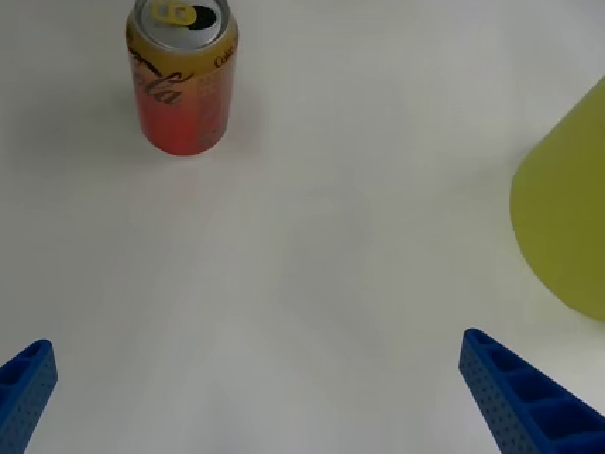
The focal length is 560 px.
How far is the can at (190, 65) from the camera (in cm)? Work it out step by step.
Physical size: about 5.8 cm
Opposite edges: (131, 65), (233, 65)
Size in pixels = 233 - 131 = 102 px
Distance from the camera = focal length * physical size / size in pixels = 560 * 5.8 / 102 = 31.8 cm
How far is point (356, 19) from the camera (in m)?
0.48
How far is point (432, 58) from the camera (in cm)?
47.4
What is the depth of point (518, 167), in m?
0.44
